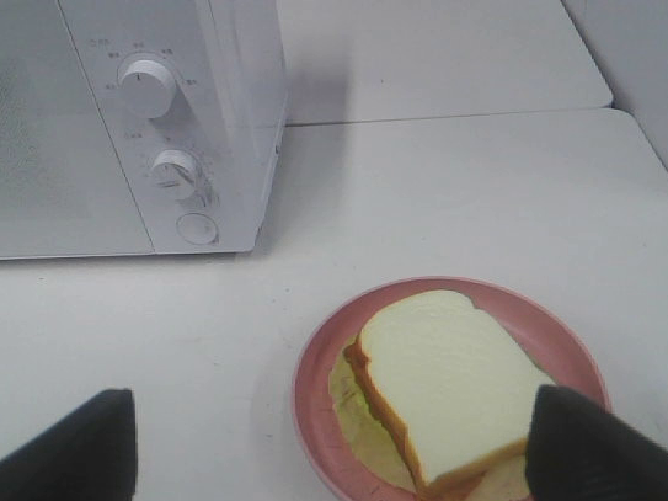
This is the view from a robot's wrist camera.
Robot, is the pink plate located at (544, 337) under 60 centimetres from your finger tips? Answer yes or no. -> Yes.
Give the horizontal offset in the image from the fingertips to the round button located at (197, 228). (in centimeters) Just the number. Use signs: + is right. -> -11.0
distance camera the round button located at (197, 228)
(in centimeters) Just the number. -> 54.2
